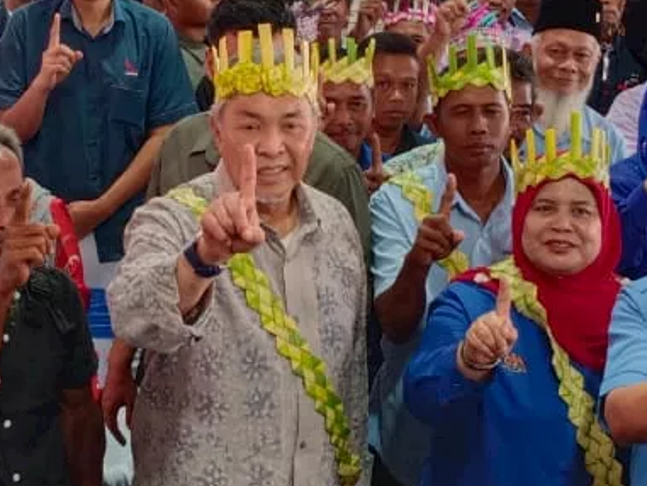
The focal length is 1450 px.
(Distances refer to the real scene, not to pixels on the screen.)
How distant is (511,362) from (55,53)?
6.32 feet

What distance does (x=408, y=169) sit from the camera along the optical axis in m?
3.17

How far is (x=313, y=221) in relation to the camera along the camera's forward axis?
2.59 metres

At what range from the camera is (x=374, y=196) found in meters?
3.04

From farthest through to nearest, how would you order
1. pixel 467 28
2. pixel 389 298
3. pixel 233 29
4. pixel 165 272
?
1. pixel 467 28
2. pixel 233 29
3. pixel 389 298
4. pixel 165 272

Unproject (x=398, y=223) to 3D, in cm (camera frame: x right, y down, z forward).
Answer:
(15, -4, 297)

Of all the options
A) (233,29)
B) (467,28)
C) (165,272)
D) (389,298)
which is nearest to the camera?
(165,272)

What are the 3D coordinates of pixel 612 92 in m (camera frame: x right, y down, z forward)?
(1.10, -0.58, 5.63)

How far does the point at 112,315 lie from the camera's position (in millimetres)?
2406

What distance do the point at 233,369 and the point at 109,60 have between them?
1901 millimetres

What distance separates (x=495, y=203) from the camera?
3193 mm

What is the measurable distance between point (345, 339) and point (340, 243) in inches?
6.9

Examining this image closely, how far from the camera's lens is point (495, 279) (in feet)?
8.32

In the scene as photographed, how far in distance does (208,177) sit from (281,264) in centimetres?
26

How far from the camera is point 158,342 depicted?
92.9 inches

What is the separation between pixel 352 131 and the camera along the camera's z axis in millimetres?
3514

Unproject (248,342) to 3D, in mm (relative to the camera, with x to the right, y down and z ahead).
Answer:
(-130, 171, 2495)

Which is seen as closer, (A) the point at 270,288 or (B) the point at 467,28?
(A) the point at 270,288

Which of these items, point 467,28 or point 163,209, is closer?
point 163,209

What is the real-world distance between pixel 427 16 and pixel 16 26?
1.23 metres

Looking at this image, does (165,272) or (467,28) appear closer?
(165,272)

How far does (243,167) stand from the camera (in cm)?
239

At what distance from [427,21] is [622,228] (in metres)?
1.28
